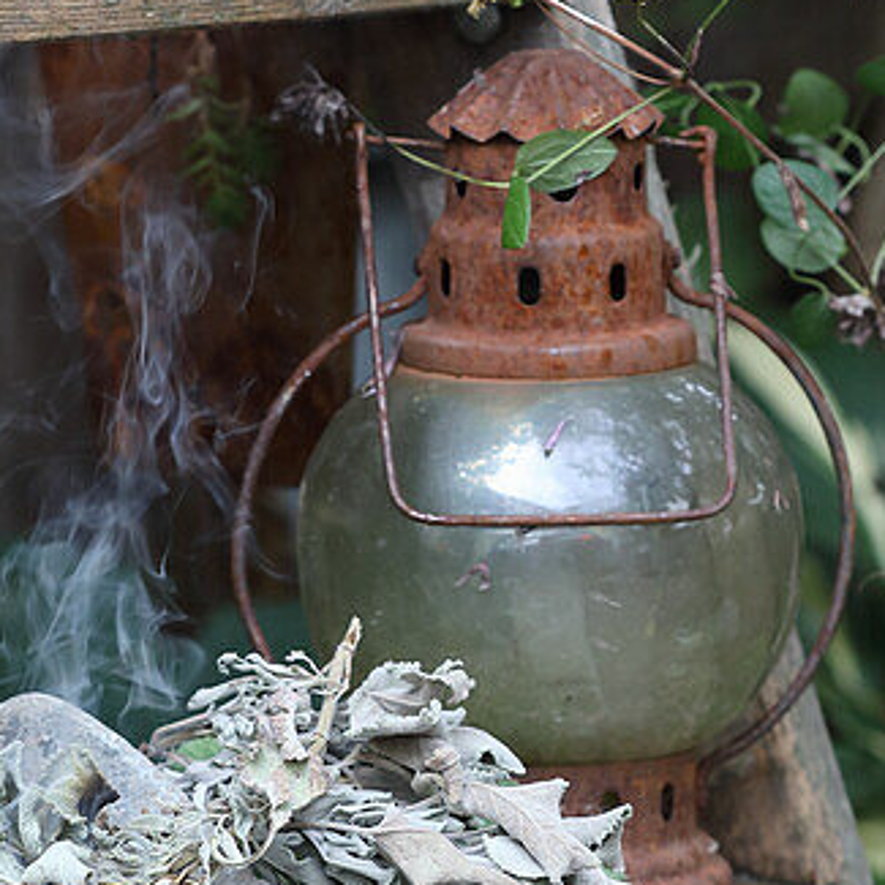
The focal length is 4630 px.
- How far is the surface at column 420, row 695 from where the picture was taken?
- about 1.29m
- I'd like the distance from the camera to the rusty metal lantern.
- about 1.31m
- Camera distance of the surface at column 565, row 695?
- about 1.32m
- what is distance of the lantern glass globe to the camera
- about 1.31m
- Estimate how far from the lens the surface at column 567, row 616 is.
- about 1.31m
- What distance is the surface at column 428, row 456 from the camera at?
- about 1.32m
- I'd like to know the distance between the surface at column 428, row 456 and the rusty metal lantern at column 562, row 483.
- about 0.04m
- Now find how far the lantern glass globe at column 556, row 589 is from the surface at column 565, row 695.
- about 0.03m
